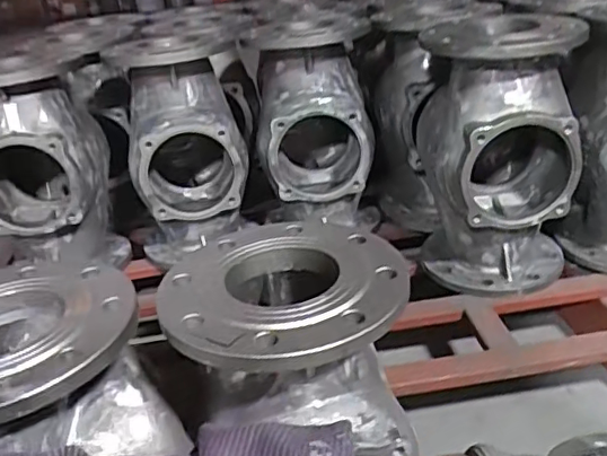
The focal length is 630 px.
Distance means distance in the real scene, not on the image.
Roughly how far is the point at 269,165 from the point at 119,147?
33.3 cm

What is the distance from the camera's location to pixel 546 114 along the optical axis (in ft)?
2.588

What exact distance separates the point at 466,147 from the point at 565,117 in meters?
0.126

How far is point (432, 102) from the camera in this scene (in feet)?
3.141

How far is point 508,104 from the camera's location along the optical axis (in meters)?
0.788

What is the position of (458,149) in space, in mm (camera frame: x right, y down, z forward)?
(204, -103, 822)

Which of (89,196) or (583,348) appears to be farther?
(89,196)

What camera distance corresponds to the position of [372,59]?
1318 mm

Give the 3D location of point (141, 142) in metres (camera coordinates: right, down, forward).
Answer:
(-0.256, -0.135, 0.989)

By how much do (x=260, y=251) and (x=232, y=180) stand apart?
474 mm

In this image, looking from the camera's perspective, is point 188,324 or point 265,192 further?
point 265,192

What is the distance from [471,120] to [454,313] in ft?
0.926

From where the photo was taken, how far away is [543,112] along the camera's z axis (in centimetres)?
78.8

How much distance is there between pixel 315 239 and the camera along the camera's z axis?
600 millimetres

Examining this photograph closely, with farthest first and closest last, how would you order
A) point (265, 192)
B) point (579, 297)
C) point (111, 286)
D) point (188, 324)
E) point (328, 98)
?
point (265, 192) → point (328, 98) → point (579, 297) → point (111, 286) → point (188, 324)

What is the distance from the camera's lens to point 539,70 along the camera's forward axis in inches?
31.26

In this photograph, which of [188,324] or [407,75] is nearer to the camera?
[188,324]

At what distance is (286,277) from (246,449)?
388 mm

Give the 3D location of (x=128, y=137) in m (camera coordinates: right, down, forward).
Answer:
(-0.329, -0.170, 1.173)

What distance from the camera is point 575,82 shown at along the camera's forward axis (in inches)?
37.26

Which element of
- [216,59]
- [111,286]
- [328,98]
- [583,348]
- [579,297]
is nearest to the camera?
[111,286]

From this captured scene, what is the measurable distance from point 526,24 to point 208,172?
0.639m

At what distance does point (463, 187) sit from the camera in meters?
0.830
